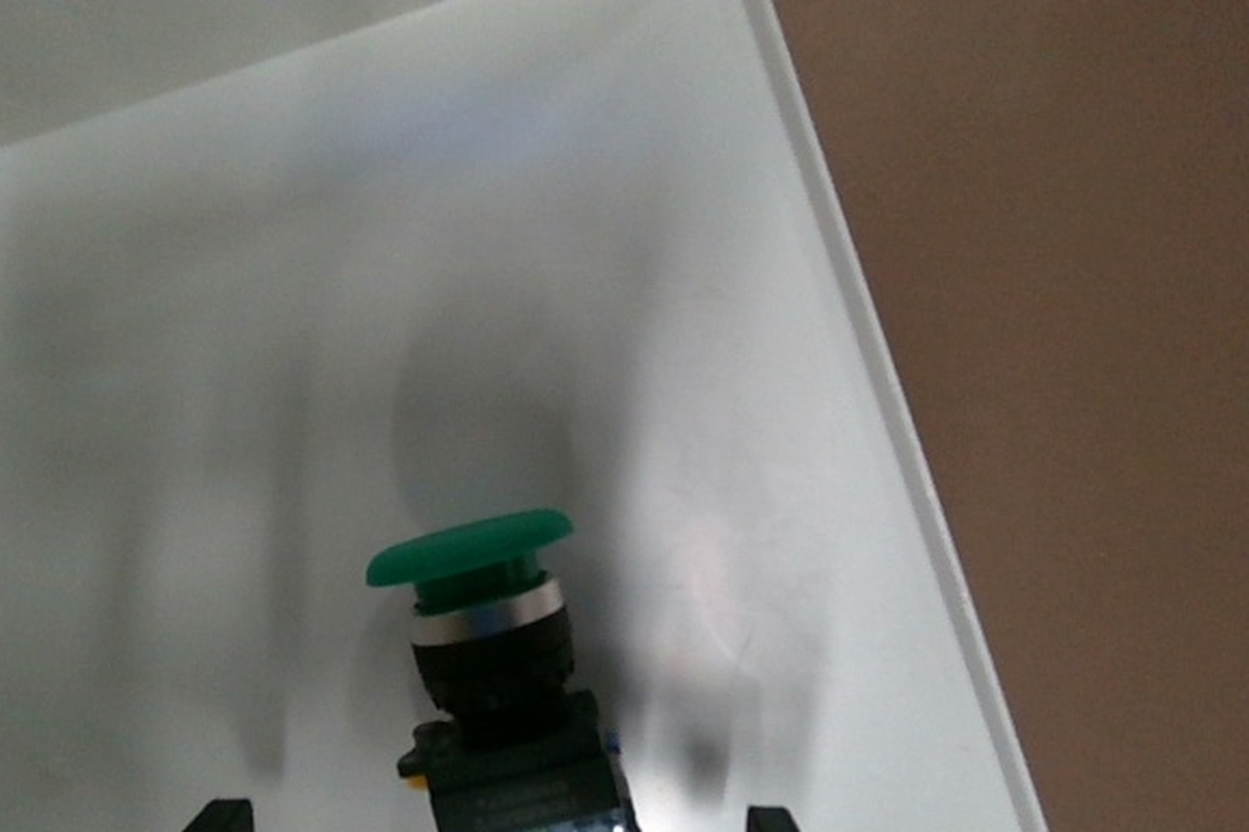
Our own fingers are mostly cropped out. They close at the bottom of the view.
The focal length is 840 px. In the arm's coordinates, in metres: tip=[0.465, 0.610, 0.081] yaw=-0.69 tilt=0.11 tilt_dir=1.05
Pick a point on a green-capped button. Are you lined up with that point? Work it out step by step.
Green-capped button: pixel (493, 649)
Spot straight below the gripper: (507, 826)
Gap right in the picture ~ -0.001 m
Gap up in the picture ~ 0.037 m
Picture right, in the arm's axes = (cos(yaw), sin(yaw)) = (cos(-0.69), sin(-0.69)) = (0.771, -0.637)
Picture up, in the arm's axes = (-sin(yaw), cos(yaw)) = (0.637, 0.771)
Move = gap right * picture right + gap up * picture up = -0.001 * (0.771, -0.637) + 0.037 * (0.637, 0.771) = (0.023, 0.029) m
Target = tip + move = (0.465, 0.610) + (0.023, 0.029) = (0.488, 0.639) m
Length of the move = sqrt(0.023**2 + 0.029**2) = 0.037 m
Lined up (within 0.02 m)? 0.037 >= 0.02, so no
